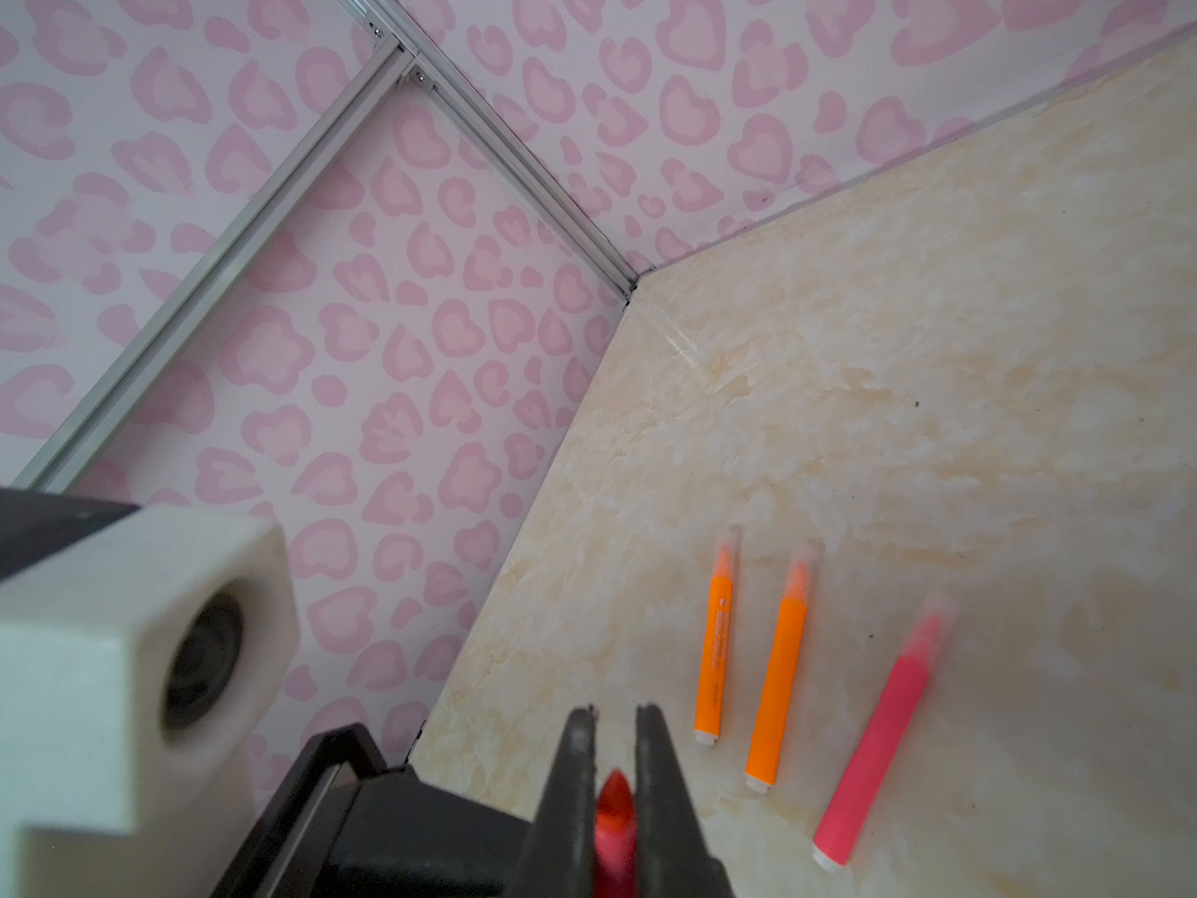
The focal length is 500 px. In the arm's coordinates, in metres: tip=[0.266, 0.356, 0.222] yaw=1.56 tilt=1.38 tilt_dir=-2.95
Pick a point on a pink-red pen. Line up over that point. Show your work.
Pink-red pen: pixel (856, 793)
Spot straight below the gripper: (983, 889)
Offset right in the image ≈ -0.033 m
Offset up in the image ≈ 0.035 m
Image right, in the arm's axes = (cos(yaw), sin(yaw)) = (cos(1.56), sin(1.56)) = (0.011, 1.000)
Image up, in the arm's axes = (-sin(yaw), cos(yaw)) = (-1.000, 0.011)
Move = offset right × image right + offset up × image up = -0.033 × (0.011, 1.000) + 0.035 × (-1.000, 0.011) = (-0.035, -0.033) m
Target = tip + move = (0.266, 0.356) + (-0.035, -0.033) = (0.231, 0.323) m
Length of the move = √((-0.035)² + (-0.033)²) = 0.048 m
Already lined up (within 0.02 m)? 0.048 ≥ 0.02, so no
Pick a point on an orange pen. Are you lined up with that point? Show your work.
Orange pen: pixel (761, 768)
Spot straight below the gripper: (983, 889)
Offset right in the image ≈ -0.080 m
Offset up in the image ≈ 0.054 m
Image right, in the arm's axes = (cos(yaw), sin(yaw)) = (cos(1.56), sin(1.56)) = (0.011, 1.000)
Image up, in the arm's axes = (-sin(yaw), cos(yaw)) = (-1.000, 0.011)
Move = offset right × image right + offset up × image up = -0.080 × (0.011, 1.000) + 0.054 × (-1.000, 0.011) = (-0.055, -0.079) m
Target = tip + move = (0.266, 0.356) + (-0.055, -0.079) = (0.211, 0.277) m
Length of the move = √((-0.055)² + (-0.079)²) = 0.096 m
Lined up (within 0.02 m)? 0.096 ≥ 0.02, so no
